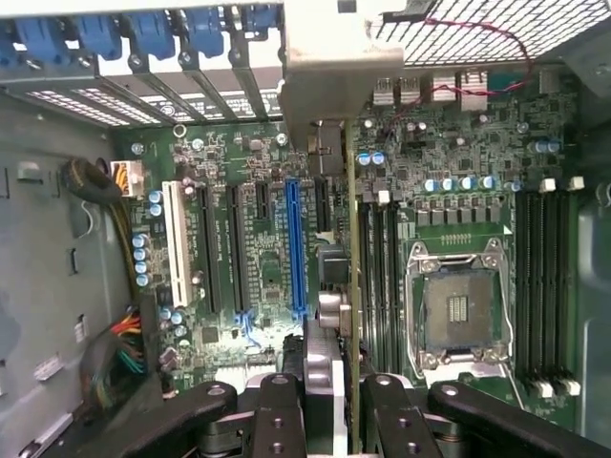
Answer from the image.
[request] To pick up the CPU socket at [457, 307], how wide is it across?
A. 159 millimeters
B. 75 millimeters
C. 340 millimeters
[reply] B. 75 millimeters
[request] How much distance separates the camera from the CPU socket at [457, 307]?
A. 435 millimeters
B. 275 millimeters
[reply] B. 275 millimeters
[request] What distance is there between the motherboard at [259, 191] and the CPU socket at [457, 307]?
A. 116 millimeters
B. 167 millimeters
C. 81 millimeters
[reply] B. 167 millimeters
